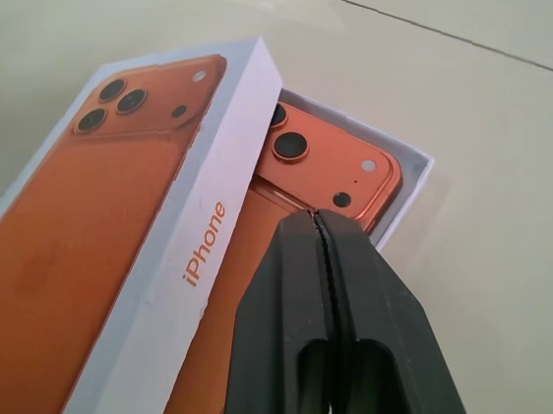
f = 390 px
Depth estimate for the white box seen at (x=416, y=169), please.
Approx. 0.18 m
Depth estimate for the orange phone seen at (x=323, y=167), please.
Approx. 0.17 m
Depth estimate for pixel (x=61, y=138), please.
Approx. 0.18 m
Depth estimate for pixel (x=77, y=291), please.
Approx. 0.12 m
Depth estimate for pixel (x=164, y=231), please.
Approx. 0.12 m
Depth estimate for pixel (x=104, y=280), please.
Approx. 0.12 m
